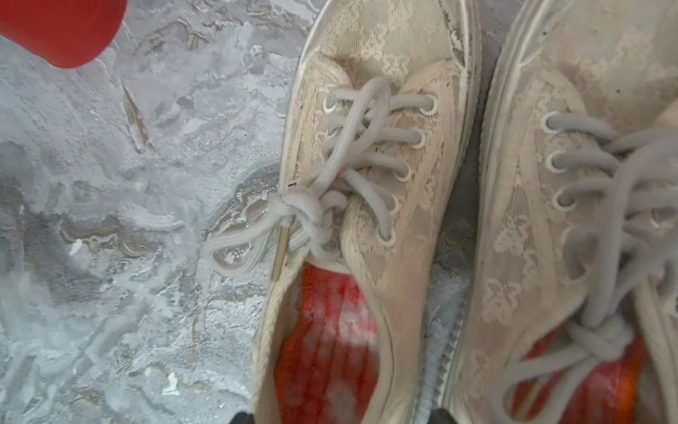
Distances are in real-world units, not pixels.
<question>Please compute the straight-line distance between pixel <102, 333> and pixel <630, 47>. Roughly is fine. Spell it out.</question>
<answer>thirty-three centimetres</answer>
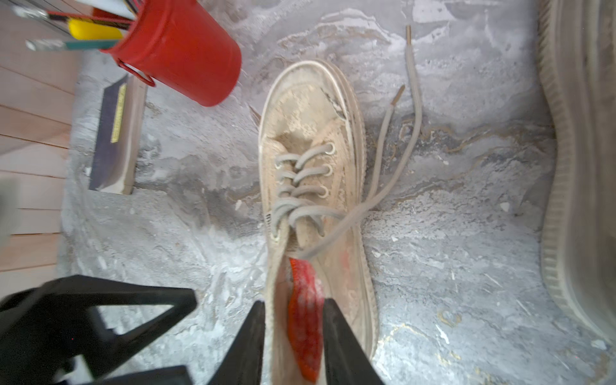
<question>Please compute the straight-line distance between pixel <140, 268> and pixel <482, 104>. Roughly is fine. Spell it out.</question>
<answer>forty-five centimetres</answer>
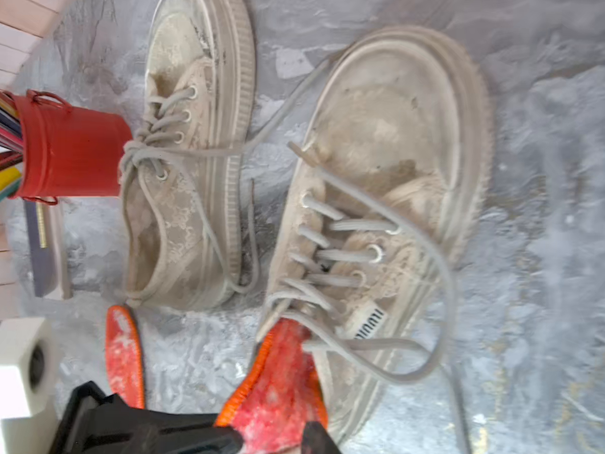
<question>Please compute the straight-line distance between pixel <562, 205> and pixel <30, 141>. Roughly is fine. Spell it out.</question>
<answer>thirty-eight centimetres</answer>
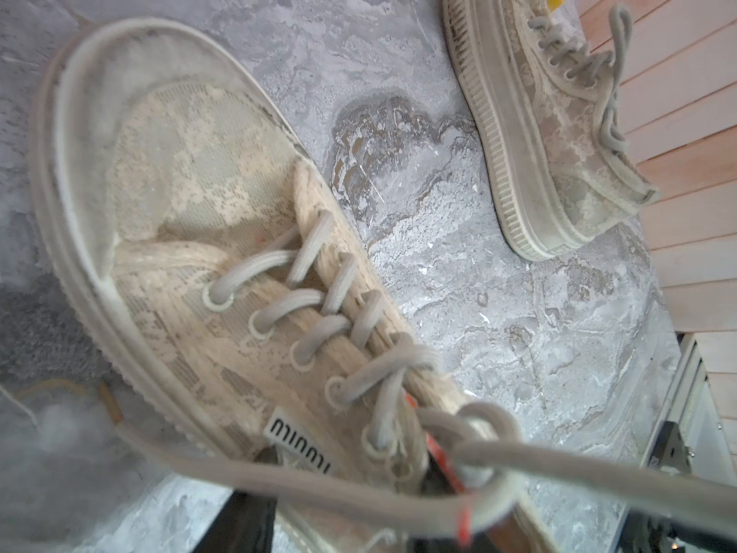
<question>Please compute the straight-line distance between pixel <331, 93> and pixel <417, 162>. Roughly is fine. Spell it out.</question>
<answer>seven centimetres</answer>
